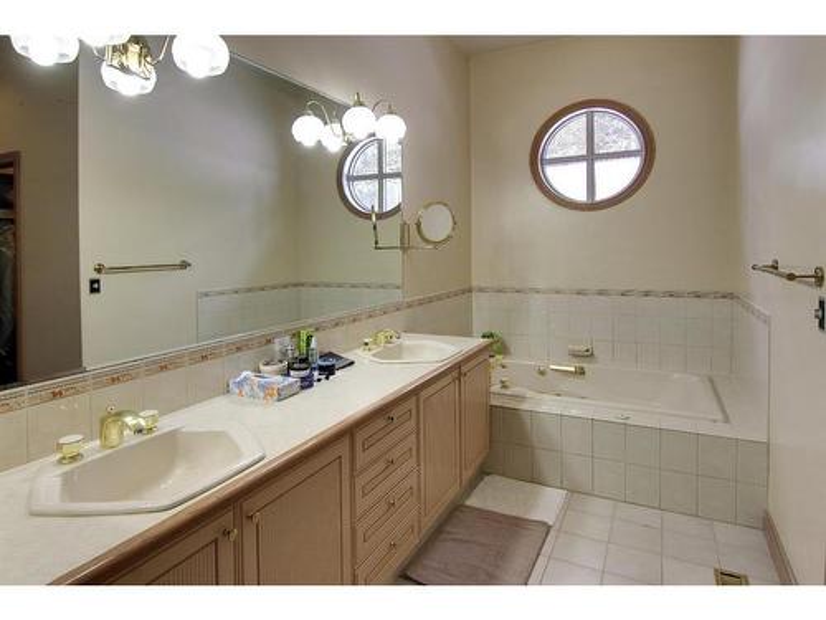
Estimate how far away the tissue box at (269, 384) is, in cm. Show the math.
Opposite edges: (229, 381), (299, 391)
Physical size ≈ 24.2 cm
Apparent size = √((299 - 229)² + (391 - 381)²) = 71 px
Focal length ≈ 490 px
Distance = focal length · physical size / apparent size = 490 · 24.2 / 71 = 167.0 cm
